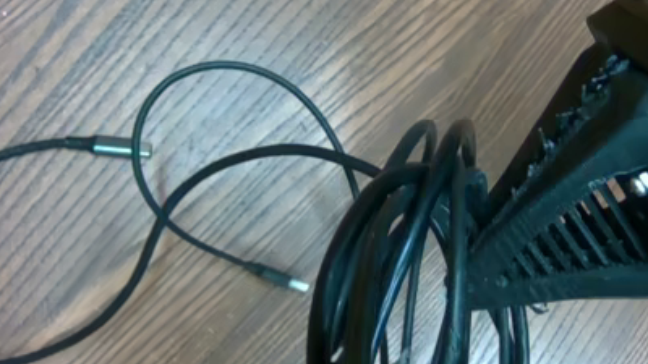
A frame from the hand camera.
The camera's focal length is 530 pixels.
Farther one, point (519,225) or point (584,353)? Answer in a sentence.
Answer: Of point (519,225) and point (584,353), the one sitting further away is point (584,353).
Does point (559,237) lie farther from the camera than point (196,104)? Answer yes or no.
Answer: no
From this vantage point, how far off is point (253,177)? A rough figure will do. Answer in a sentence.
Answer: The distance from the camera to point (253,177) is 312 millimetres.
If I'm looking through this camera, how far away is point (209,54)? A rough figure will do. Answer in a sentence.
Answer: From the viewpoint of this photo, point (209,54) is 315 millimetres away.
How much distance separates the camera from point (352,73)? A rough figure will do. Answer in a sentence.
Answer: Measured from the camera, point (352,73) is 325 millimetres away.
